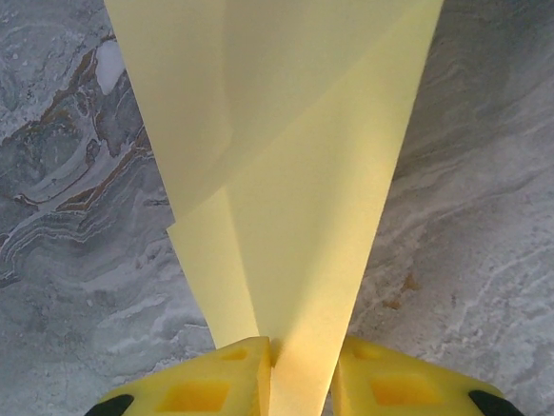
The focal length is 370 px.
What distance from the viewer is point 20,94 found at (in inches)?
6.28

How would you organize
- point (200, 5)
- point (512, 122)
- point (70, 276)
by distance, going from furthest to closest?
point (70, 276) > point (200, 5) > point (512, 122)

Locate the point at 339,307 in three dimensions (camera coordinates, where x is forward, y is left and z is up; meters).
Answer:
(0.095, -0.016, -0.025)

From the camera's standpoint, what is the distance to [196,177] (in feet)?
0.411

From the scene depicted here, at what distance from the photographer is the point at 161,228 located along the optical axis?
0.131 meters

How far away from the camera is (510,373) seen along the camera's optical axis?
9.0 cm

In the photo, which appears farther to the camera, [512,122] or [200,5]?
[200,5]

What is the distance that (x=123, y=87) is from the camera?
139 mm

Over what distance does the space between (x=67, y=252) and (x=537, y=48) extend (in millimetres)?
167

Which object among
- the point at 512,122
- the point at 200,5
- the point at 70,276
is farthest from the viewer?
the point at 70,276

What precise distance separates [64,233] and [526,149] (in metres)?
0.158

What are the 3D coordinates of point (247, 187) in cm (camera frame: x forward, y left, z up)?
(11.7, 0.9, 0.6)

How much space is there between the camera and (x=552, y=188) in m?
0.088

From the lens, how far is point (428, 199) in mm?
99

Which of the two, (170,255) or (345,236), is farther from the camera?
(170,255)

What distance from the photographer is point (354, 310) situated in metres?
0.105

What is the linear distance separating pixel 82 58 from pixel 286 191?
0.100 metres

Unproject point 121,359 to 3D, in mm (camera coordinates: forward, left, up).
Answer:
(137, 57, -55)

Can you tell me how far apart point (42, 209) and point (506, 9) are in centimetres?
17.2

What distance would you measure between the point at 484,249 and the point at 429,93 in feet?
0.143

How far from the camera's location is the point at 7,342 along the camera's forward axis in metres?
0.160

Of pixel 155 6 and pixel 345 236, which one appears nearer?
pixel 345 236

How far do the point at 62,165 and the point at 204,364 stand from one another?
0.112 meters
